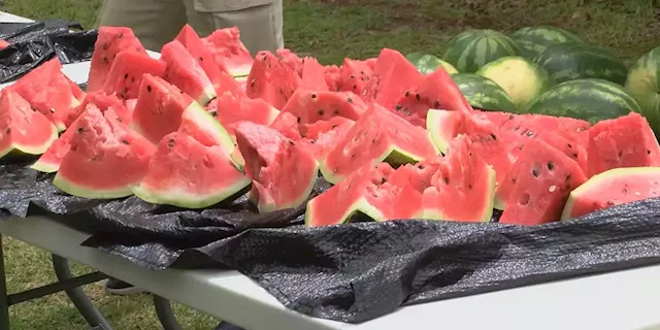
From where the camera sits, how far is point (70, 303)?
119 inches

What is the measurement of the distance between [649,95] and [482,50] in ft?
1.48

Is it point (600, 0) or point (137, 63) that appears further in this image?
point (600, 0)

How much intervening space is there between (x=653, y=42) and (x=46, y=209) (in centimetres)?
567

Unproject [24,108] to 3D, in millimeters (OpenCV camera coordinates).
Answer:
(-595, -109, 1669)

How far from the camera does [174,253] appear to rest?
1.18m

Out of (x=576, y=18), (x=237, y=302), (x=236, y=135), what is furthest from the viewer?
(x=576, y=18)

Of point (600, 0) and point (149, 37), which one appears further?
point (600, 0)

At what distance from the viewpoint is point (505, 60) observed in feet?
6.93

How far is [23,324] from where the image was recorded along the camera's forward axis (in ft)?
9.47

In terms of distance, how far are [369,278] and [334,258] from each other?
9cm

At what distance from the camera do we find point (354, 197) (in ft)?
4.01

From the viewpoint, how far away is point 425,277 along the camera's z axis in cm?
109

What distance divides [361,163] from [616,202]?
1.28ft

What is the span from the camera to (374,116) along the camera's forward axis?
1.40 m

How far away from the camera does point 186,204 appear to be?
1.31 m

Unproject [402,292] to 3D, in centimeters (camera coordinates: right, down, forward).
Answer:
(9, 16, 105)

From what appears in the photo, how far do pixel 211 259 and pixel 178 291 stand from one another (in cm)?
7

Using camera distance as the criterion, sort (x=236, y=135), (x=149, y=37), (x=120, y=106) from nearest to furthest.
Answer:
(x=236, y=135)
(x=120, y=106)
(x=149, y=37)

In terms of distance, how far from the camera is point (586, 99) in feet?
6.17

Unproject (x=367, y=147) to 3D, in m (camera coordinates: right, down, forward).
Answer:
(0.06, -0.03, 1.39)

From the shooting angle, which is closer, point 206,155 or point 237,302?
point 237,302

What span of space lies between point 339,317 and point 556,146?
538 millimetres
